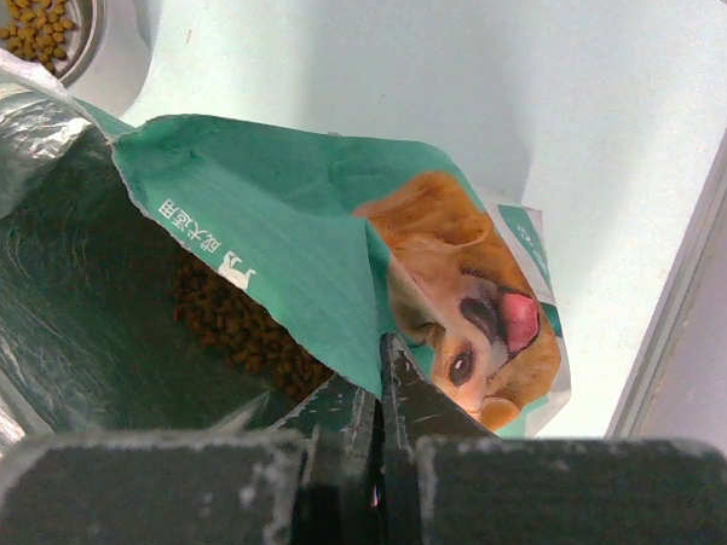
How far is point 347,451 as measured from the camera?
0.07 m

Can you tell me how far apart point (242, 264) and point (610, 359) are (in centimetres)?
47.5

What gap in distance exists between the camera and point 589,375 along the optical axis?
492mm

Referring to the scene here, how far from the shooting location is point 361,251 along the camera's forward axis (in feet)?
0.43

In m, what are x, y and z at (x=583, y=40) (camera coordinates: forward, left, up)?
(0.454, -0.195, 0.206)

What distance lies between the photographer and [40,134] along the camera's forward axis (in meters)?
0.13

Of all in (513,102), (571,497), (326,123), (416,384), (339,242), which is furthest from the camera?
(513,102)

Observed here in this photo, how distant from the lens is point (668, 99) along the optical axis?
1.567 ft

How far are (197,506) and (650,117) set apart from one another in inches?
21.53

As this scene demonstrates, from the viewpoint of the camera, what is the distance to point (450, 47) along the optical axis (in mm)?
431

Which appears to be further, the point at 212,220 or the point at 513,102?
the point at 513,102

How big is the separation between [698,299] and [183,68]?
0.54 metres

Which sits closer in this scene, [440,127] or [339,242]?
[339,242]

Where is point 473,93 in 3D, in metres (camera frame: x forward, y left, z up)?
(0.439, -0.093, 0.151)

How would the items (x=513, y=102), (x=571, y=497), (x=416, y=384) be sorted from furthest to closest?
(x=513, y=102)
(x=416, y=384)
(x=571, y=497)

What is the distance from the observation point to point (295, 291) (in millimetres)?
112

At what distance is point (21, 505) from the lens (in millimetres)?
32

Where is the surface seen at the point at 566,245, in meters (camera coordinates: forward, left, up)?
(0.472, -0.186, 0.024)

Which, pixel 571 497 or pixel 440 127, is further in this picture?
pixel 440 127

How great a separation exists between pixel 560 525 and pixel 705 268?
605mm

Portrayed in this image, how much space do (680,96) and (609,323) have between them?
225 mm

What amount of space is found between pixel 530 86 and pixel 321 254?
394 millimetres

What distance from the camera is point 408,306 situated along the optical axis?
144 mm
